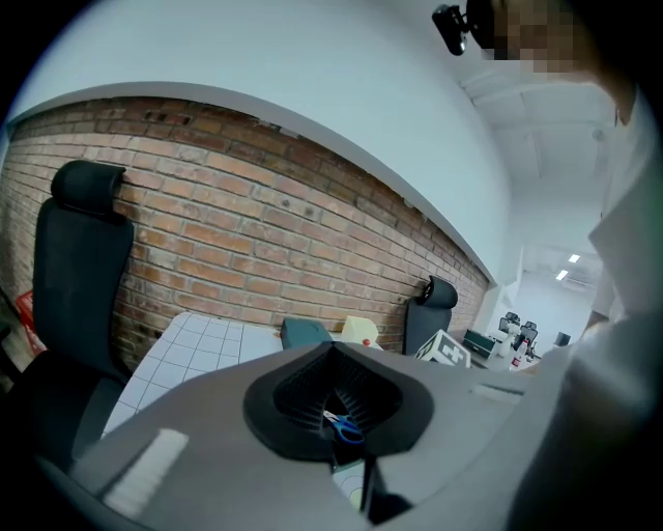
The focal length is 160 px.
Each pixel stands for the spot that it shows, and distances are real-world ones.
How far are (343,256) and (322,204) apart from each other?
21.3 cm

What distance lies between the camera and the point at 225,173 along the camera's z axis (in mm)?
396

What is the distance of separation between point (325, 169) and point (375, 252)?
39.6cm

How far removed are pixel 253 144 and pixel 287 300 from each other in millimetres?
553

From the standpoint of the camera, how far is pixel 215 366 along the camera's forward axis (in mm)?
284

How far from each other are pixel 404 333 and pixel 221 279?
0.825 metres

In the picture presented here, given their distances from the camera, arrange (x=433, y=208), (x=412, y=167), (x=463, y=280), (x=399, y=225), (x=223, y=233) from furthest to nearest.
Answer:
(x=463, y=280) > (x=399, y=225) > (x=433, y=208) > (x=412, y=167) > (x=223, y=233)

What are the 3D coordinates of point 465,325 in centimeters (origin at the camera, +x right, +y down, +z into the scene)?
(159.1, 71.4, 144.7)

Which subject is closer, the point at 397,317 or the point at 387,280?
the point at 387,280

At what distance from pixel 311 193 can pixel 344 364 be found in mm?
536

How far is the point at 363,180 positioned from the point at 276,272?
1.606 ft

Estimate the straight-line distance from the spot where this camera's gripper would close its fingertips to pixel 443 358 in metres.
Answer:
0.156

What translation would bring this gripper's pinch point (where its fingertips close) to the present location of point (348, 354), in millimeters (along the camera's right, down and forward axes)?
(3, 1, -23)

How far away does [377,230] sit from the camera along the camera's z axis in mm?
657

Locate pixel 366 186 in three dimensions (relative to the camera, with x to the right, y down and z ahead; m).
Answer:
(0.144, -0.323, 0.593)

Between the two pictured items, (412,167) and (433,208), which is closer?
(412,167)

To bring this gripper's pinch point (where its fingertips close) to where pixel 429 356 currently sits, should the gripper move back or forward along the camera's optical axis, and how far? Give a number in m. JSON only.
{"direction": "forward", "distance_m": 0.053}

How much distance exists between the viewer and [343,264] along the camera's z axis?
0.621m

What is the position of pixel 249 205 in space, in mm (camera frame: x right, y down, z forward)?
(-260, -188, 448)

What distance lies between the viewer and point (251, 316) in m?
0.511

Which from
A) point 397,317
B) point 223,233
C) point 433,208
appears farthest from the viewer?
point 397,317

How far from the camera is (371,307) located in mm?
726

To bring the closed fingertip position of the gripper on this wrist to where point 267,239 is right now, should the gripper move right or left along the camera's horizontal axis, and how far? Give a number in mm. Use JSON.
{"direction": "left", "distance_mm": 216}

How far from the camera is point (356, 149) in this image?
0.426 m

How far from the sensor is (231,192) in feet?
1.369

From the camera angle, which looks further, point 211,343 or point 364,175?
point 364,175

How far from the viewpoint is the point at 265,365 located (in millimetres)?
71
